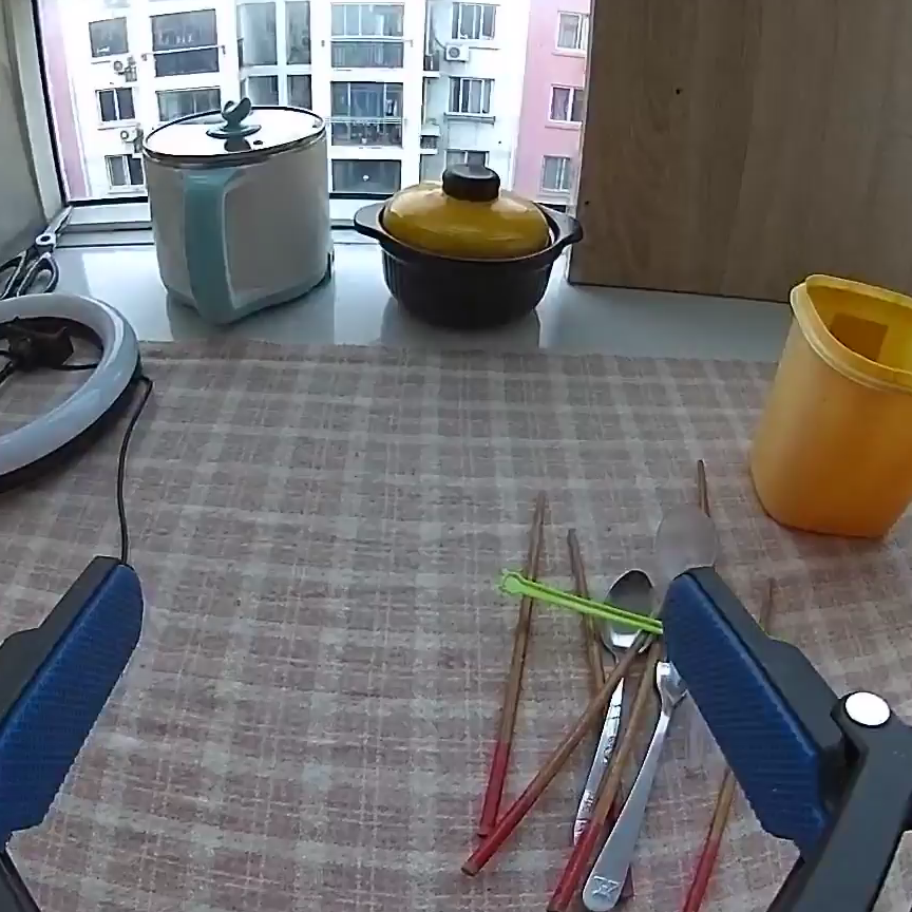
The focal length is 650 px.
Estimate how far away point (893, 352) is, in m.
0.372
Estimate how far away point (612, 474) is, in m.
0.423
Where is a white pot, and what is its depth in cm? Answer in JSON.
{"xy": [241, 211], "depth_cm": 49.9}
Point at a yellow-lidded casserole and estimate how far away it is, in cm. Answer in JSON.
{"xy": [468, 248], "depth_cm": 51.7}
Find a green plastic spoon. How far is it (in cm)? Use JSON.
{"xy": [578, 602], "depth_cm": 32.3}
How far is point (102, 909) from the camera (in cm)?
19.6
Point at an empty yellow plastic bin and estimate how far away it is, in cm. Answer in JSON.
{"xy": [863, 406], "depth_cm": 30.2}
